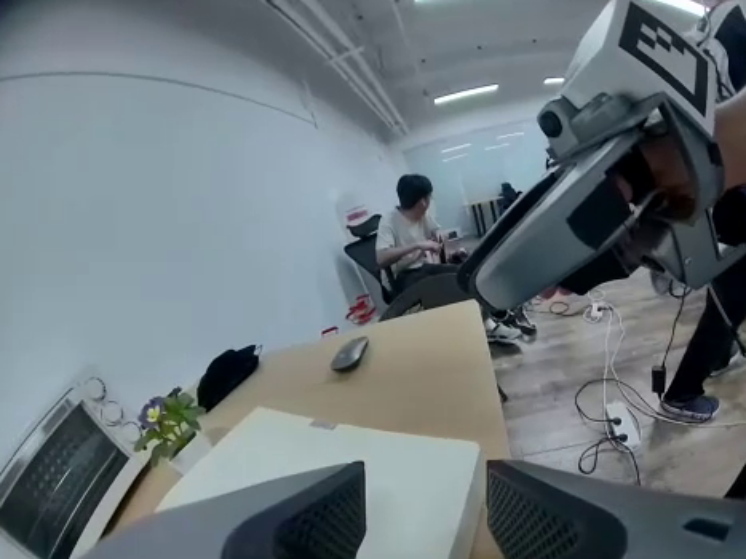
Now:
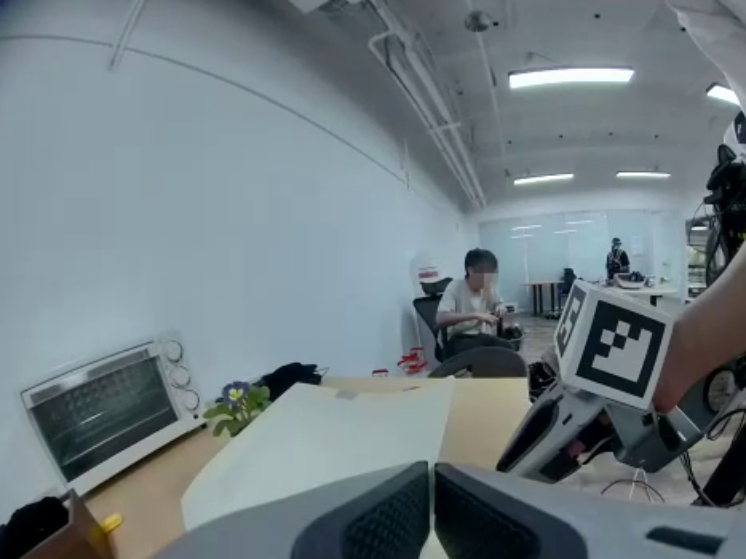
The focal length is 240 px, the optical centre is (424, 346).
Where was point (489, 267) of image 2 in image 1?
[422, 194]
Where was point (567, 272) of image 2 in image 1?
[505, 187]
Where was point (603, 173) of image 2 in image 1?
[529, 81]
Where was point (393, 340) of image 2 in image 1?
[336, 294]
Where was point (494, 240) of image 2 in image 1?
[423, 165]
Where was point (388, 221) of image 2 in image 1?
[300, 166]
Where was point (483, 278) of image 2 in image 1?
[421, 205]
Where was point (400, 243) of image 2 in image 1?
[319, 188]
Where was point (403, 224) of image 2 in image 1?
[318, 167]
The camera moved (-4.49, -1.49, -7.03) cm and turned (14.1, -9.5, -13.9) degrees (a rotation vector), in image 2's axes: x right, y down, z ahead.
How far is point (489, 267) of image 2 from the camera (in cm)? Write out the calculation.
In image 1: (422, 194)
Lens distortion: too large to triangulate
Depth by eye ~ 157.3 cm
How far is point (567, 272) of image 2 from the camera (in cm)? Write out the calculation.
In image 1: (505, 187)
Lens distortion: too large to triangulate
Depth by eye ~ 438.0 cm
